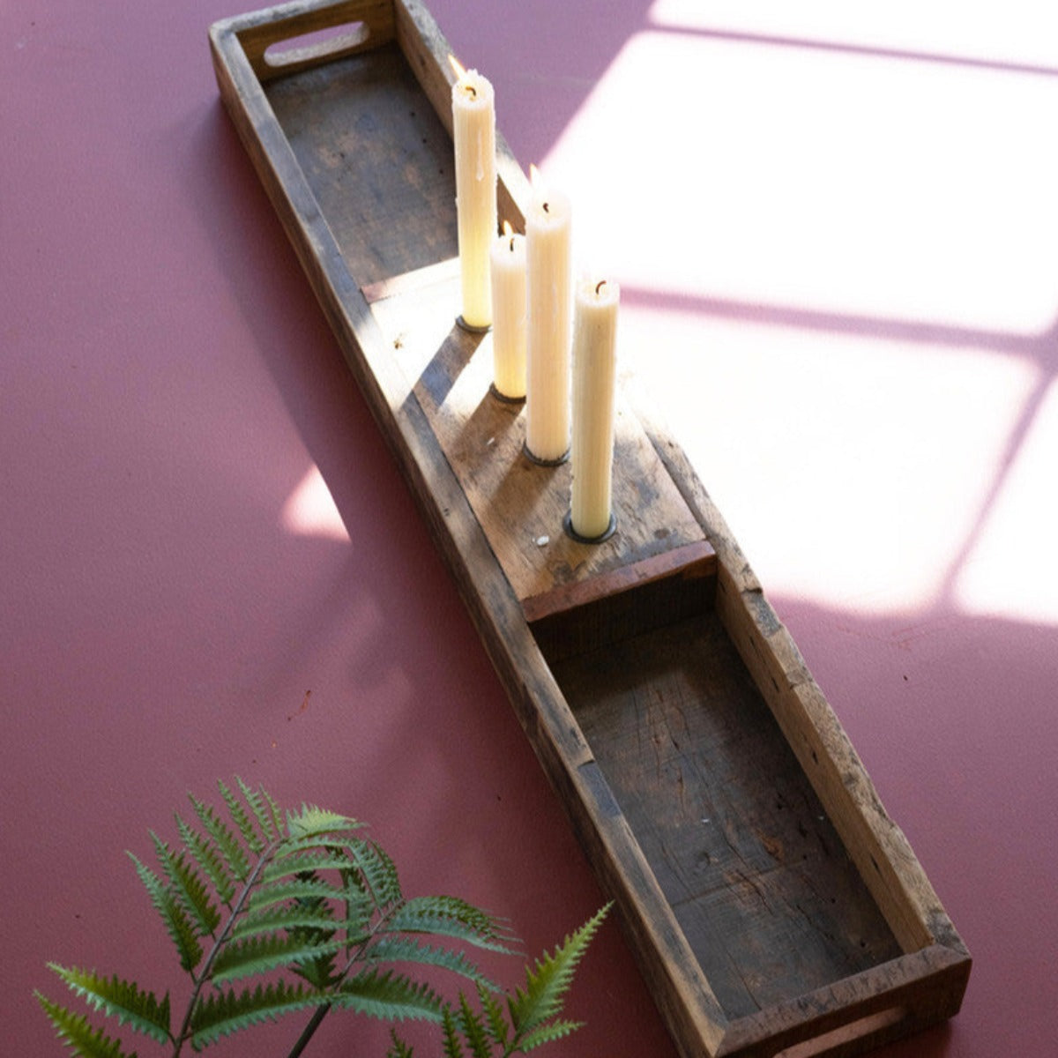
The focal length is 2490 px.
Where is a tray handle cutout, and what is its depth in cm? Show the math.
Pixel: (316, 46)
Opposite edges: (264, 60), (370, 31)
Apparent span = √((370 - 264)² + (60 - 31)²) = 110 px
Physical span ≈ 7.7 cm
Depth = focal length · physical span / apparent span = 2490 · 7.7 / 110 = 174.3 cm
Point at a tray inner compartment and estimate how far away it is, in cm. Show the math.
Pixel: (718, 803)
Opposite edges: (623, 599), (820, 987)
Apparent span = √((820 - 623)² + (987 - 599)²) = 435 px
Physical span ≈ 23.5 cm
Depth = focal length · physical span / apparent span = 2490 · 23.5 / 435 = 134.5 cm
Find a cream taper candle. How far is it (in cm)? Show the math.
Pixel: (547, 324)
Opposite edges: (547, 191), (547, 460)
Apparent span = 460 - 191 = 269 px
Physical span ≈ 14.6 cm
Depth = focal length · physical span / apparent span = 2490 · 14.6 / 269 = 135.1 cm
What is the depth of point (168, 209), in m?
1.695
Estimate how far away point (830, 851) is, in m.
1.323
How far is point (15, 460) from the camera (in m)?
1.545
